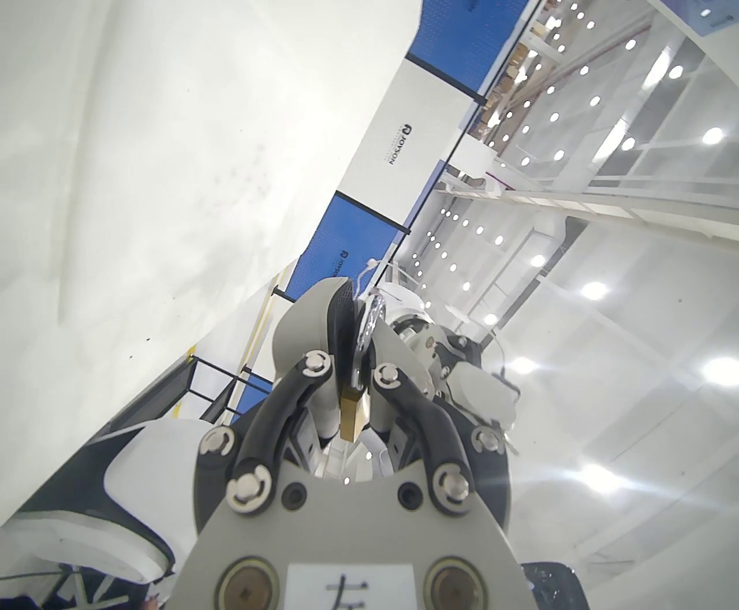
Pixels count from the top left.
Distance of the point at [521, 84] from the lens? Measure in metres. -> Around 10.93 metres.
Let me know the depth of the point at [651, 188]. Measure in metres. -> Roughly 5.69 metres.
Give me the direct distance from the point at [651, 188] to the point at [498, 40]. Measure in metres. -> Estimated: 6.38 metres.
